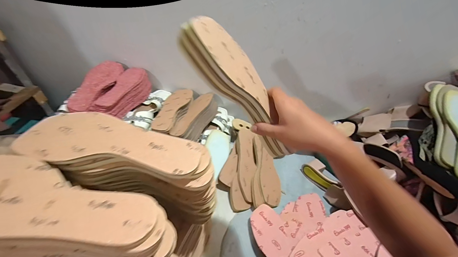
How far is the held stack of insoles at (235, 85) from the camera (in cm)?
29.9
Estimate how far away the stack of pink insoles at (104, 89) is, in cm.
70.0
